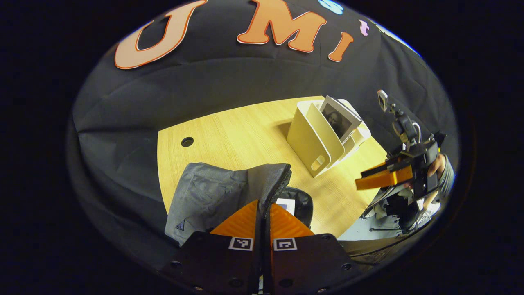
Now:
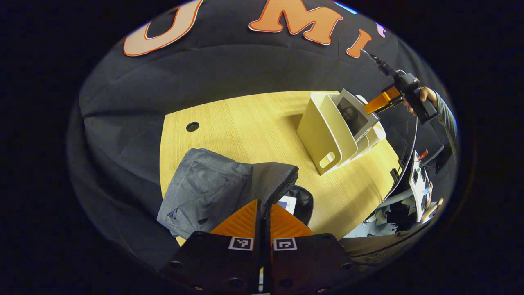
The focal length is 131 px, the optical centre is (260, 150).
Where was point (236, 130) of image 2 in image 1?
[230, 142]
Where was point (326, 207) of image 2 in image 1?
[324, 208]
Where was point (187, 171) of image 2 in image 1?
[189, 185]
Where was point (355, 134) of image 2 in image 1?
[341, 137]
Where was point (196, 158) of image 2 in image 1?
[196, 171]
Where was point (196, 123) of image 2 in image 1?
[190, 139]
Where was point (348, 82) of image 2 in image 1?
[331, 87]
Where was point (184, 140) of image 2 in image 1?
[180, 155]
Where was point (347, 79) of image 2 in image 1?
[330, 84]
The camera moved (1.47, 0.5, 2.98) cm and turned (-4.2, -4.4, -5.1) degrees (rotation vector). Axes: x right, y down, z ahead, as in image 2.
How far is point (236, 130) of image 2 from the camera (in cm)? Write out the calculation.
Match in image 1: (230, 142)
Lens distortion: small
Corrected for the turn = (230, 142) rotated by (4.2, 4.4, 5.1) degrees = (241, 130)
Disparity in x = 241 - 236 = 5 px, too small to triangulate
Depth by eye ~ 49.1 cm
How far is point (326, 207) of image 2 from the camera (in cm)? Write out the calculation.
Match in image 1: (324, 208)
Lens distortion: too large to triangulate
Depth by eye ~ 34.8 cm
